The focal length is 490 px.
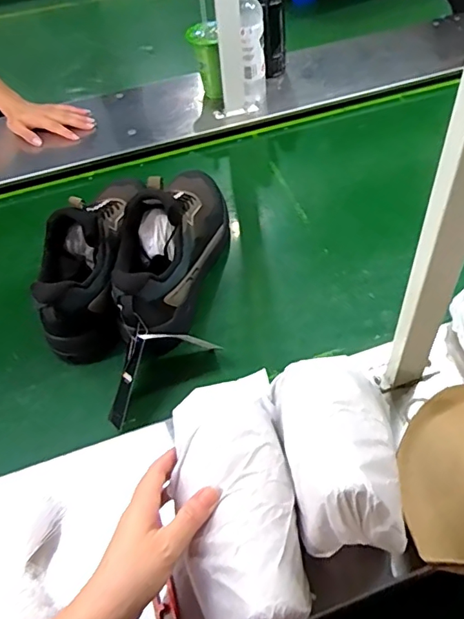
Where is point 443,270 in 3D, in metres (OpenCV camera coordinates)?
(0.189, -0.035, 0.434)

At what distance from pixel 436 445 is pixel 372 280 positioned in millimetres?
266

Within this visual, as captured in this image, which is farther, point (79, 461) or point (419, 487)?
point (79, 461)

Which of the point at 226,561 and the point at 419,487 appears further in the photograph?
the point at 419,487

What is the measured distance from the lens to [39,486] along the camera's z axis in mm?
565

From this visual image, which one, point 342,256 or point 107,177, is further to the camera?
point 107,177

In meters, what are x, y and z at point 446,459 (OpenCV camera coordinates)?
(0.223, 0.156, 0.519)

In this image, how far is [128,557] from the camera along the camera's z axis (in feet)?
1.263

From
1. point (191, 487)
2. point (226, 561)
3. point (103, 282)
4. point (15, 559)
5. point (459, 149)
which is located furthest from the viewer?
point (103, 282)

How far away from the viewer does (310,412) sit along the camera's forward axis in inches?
17.84

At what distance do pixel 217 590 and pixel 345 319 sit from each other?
1.309 ft

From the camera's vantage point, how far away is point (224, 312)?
2.330ft

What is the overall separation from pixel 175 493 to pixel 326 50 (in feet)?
3.389

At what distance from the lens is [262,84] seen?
0.967 metres

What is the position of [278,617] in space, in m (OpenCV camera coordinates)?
(0.032, 0.206, 0.346)

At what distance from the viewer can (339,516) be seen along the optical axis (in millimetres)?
365

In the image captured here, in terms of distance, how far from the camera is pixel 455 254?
0.420 meters

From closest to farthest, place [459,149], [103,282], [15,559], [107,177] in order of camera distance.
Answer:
[459,149] < [15,559] < [103,282] < [107,177]

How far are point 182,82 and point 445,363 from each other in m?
0.786

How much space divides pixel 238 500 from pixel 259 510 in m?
0.021

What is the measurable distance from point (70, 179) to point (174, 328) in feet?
1.487

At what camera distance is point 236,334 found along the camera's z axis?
690 millimetres

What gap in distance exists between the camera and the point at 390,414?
57.0cm
